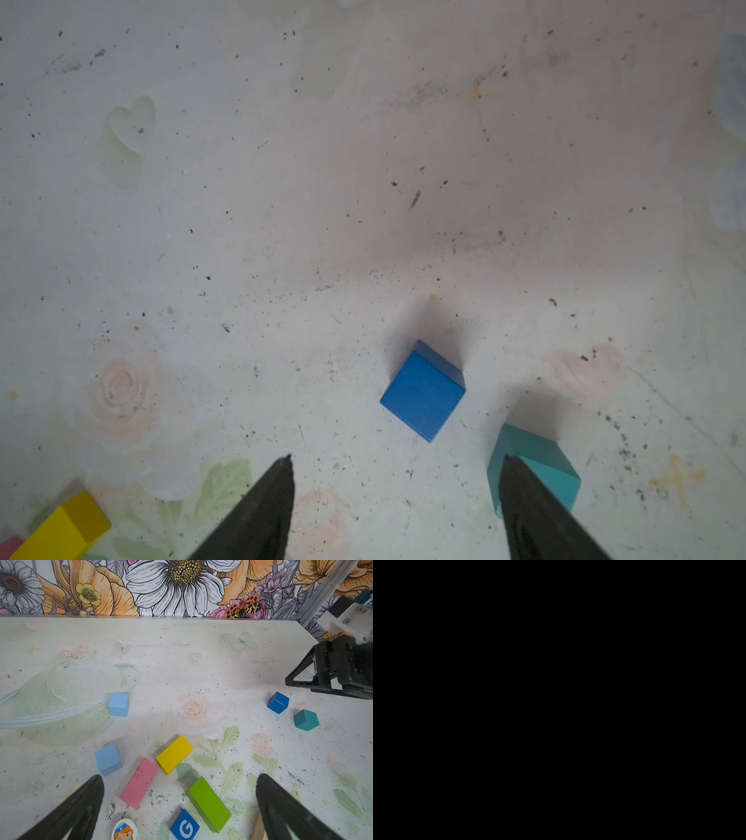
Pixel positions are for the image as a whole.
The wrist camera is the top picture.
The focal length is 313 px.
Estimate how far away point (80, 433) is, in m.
0.21
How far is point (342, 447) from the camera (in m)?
0.18
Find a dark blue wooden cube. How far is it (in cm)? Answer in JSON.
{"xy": [423, 395], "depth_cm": 14.6}
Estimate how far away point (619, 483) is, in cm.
16.2
